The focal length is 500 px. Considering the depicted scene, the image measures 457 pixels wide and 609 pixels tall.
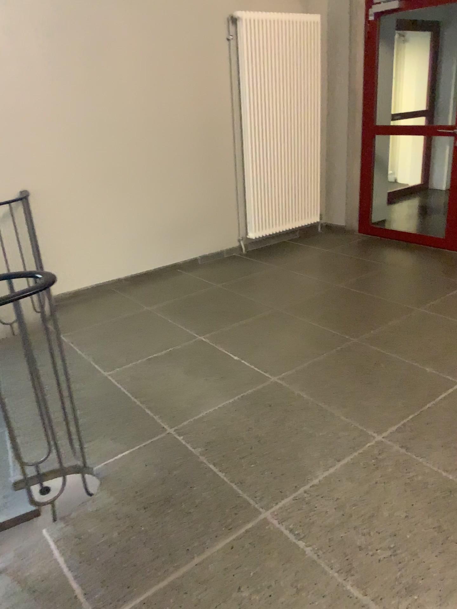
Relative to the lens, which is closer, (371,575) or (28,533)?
(371,575)

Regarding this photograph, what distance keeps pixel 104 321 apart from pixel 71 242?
2.68ft

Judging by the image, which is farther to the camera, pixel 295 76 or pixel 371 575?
pixel 295 76

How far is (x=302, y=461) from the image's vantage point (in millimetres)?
2141

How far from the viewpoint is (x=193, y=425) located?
7.98 feet

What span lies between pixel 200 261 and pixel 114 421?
2554 mm

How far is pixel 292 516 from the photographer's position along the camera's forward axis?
1864 mm

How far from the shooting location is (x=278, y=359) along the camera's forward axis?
2.98 meters

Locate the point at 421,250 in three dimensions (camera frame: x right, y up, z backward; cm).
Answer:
(184, 46, -478)

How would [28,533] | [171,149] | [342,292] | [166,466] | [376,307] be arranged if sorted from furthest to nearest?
1. [171,149]
2. [342,292]
3. [376,307]
4. [166,466]
5. [28,533]

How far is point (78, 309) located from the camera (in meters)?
3.94

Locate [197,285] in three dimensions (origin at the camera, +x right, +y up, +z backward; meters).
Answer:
(-0.25, 0.10, -4.28)

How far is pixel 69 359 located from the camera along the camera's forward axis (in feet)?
10.3

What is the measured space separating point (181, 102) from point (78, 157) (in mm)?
1047

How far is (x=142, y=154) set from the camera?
4262 mm

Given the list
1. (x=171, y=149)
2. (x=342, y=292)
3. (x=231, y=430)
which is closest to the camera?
(x=231, y=430)

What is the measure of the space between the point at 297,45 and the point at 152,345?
10.7 feet

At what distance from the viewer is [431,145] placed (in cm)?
473

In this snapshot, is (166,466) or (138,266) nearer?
(166,466)

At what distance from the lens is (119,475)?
83.8 inches

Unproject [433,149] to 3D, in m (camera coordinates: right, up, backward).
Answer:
(1.92, 1.38, -4.71)

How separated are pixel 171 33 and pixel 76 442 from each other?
11.1 ft

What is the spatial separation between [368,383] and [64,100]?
2952 mm
